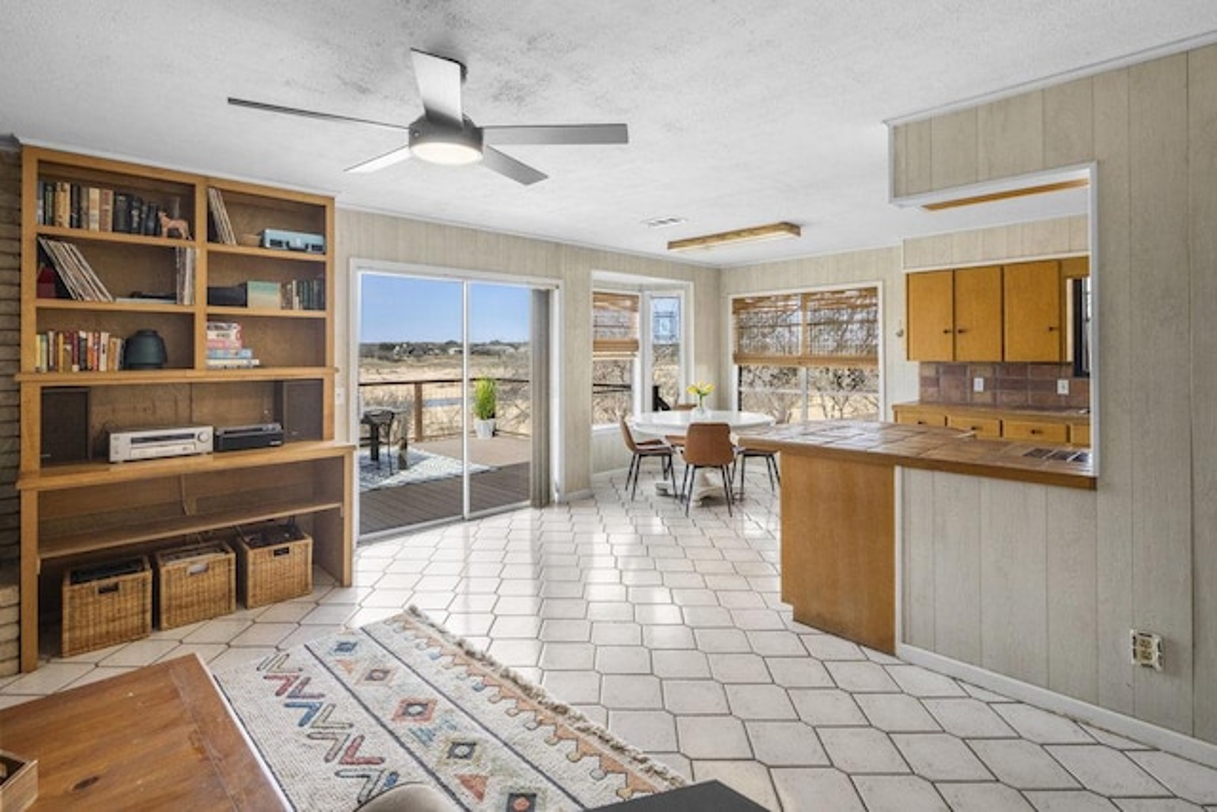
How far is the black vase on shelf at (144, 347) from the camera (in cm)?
343.0
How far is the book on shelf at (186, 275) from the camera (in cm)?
351.6
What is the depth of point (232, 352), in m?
3.73
